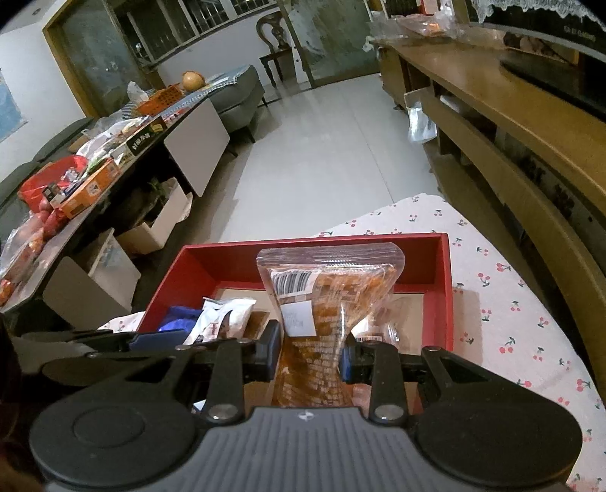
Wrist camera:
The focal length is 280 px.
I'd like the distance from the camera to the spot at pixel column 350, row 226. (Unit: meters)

It's 0.350 m away.

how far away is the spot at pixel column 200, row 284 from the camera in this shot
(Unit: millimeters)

Approximately 333 mm.

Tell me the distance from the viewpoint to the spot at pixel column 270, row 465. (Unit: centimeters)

Around 4.1 cm.

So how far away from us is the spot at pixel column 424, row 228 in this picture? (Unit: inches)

Close to 12.2 in.

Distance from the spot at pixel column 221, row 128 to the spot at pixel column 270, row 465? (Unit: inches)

It comes to 60.0 in.

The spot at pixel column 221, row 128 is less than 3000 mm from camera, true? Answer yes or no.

yes

